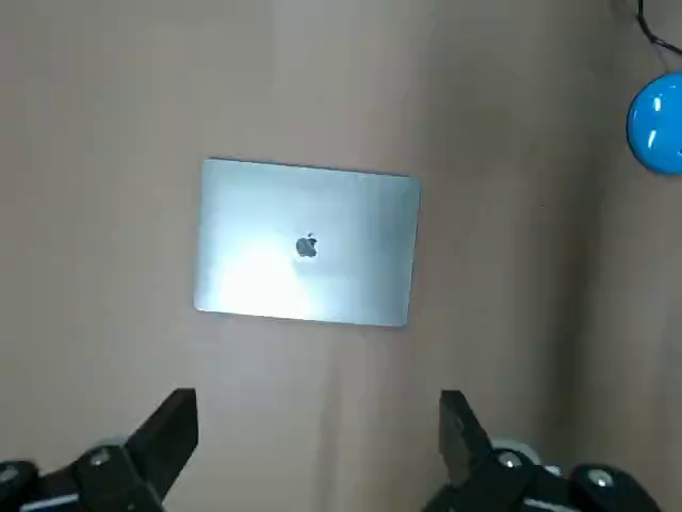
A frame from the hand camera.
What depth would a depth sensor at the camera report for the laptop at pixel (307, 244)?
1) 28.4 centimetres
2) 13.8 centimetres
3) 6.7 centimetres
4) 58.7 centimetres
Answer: 4
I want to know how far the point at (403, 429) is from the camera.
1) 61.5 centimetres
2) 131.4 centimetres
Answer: 1
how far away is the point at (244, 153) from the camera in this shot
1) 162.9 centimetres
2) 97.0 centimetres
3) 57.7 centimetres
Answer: 3
